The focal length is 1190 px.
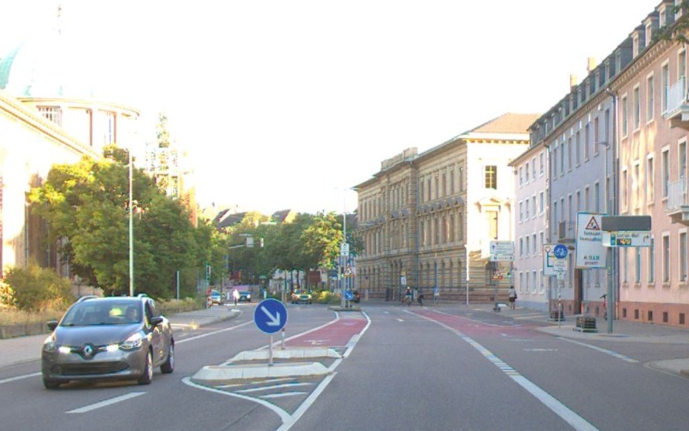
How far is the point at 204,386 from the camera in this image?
19609 millimetres

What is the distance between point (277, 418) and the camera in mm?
14384

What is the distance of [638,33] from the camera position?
5669cm

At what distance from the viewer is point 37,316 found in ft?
134

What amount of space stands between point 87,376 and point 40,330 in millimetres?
21055

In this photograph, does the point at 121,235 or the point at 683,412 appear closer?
the point at 683,412

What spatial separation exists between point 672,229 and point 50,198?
3289cm

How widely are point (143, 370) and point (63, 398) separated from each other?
7.19 ft

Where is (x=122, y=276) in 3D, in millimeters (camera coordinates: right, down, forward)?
(-11439, 3069, 63827)

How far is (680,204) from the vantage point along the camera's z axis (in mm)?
46264

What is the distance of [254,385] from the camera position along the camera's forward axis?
1936 centimetres

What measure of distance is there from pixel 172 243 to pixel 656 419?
171ft

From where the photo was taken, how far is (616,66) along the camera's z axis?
202ft

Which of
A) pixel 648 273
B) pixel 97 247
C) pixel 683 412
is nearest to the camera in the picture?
pixel 683 412

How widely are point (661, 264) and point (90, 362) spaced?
111ft

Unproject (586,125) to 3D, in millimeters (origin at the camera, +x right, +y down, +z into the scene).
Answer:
(13770, -4962, 67343)

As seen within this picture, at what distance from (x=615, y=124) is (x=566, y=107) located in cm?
1927

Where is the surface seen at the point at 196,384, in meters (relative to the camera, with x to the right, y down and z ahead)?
(-2.43, 2.68, 20.12)

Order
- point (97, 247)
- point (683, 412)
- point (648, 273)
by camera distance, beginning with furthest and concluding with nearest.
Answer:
1. point (97, 247)
2. point (648, 273)
3. point (683, 412)

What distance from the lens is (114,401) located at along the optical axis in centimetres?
1767

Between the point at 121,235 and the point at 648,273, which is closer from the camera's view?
the point at 648,273

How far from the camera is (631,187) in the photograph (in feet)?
182

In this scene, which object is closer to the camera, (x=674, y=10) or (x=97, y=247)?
(x=674, y=10)
